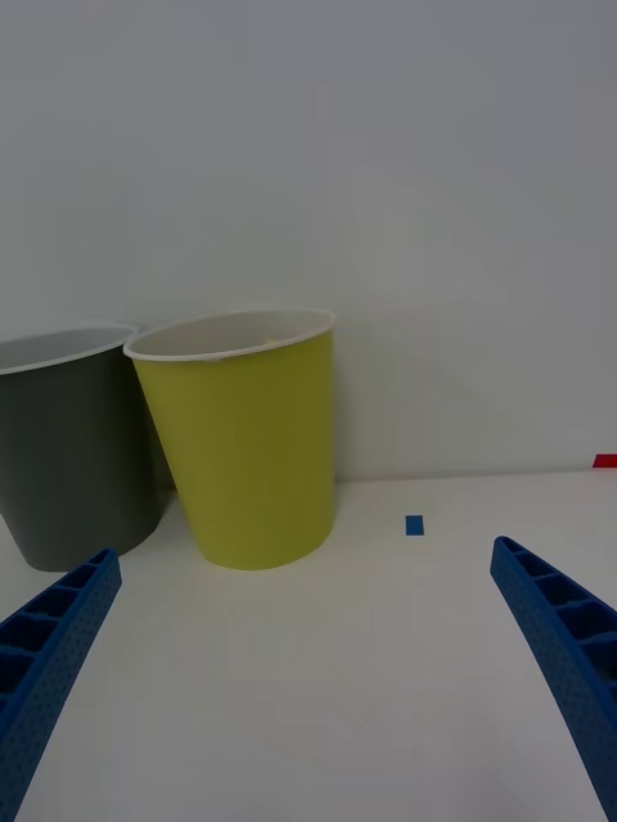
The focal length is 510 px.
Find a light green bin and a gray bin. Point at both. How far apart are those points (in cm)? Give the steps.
Light green bin: pixel (252, 437), depth ≈ 43.8 cm
Gray bin: pixel (71, 445), depth ≈ 47.4 cm
Difference in the image plane ≈ 17.5 cm
Depth difference = 47.4 - 43.8 = 3.6 cm
Total distance = sqrt(difference in the image plane^2 + depth difference^2) = sqrt(17.5^2 + 3.6^2) = 17.9 cm
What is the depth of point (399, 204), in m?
0.513
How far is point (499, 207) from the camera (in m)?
0.504
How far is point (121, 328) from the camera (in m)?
0.581
